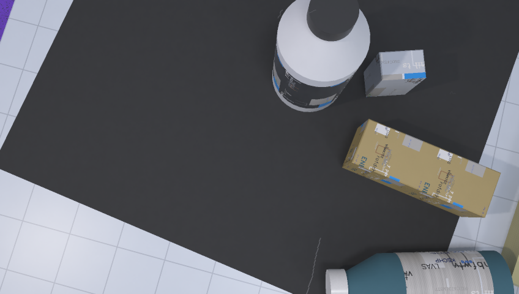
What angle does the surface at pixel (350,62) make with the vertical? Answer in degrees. 32
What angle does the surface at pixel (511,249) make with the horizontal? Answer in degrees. 90
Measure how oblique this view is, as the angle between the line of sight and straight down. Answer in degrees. 7
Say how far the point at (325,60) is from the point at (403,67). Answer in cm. 9.3
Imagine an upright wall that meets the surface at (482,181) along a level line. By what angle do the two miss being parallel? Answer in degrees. 90
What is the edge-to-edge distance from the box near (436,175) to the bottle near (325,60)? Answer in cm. 3.1
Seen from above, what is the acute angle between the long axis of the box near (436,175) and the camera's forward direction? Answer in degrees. 71
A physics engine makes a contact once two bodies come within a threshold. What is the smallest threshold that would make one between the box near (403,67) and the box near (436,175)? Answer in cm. 2.9
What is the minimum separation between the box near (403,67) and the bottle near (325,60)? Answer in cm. 1.8
